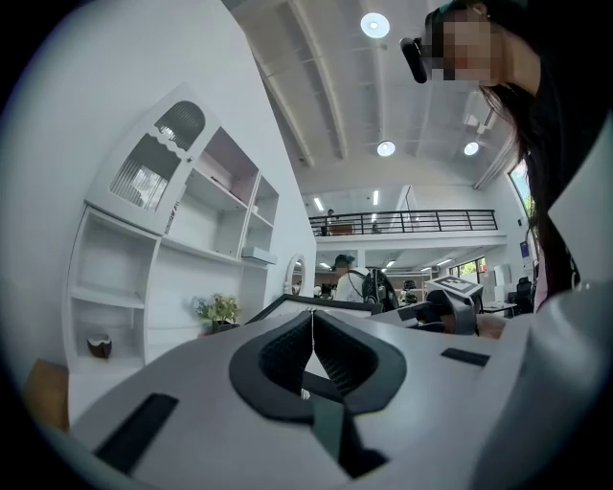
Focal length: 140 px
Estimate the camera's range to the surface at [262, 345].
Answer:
Approximately 62 mm
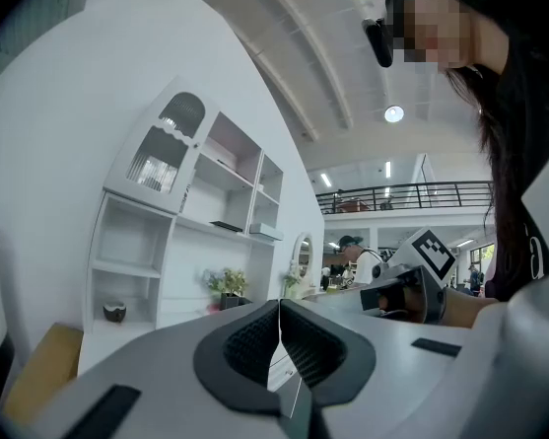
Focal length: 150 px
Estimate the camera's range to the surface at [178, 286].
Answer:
Approximately 722 mm
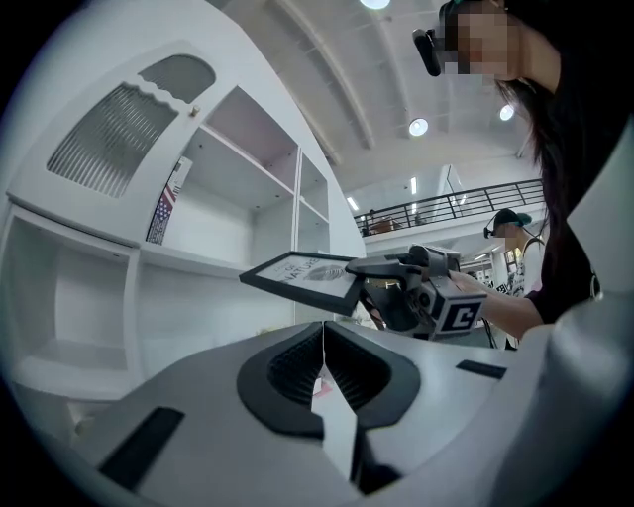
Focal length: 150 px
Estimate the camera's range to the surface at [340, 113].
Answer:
Approximately 3711 mm
